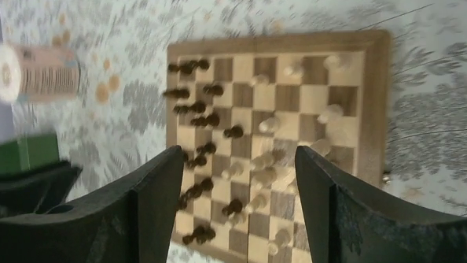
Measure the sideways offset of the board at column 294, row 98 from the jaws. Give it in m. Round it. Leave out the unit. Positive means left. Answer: -0.06
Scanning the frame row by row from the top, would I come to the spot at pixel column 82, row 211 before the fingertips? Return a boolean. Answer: False
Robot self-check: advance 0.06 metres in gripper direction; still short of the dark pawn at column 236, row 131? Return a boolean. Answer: True
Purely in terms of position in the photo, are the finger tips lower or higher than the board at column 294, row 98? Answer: Lower
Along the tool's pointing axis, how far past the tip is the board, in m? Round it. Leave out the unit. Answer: 0.15
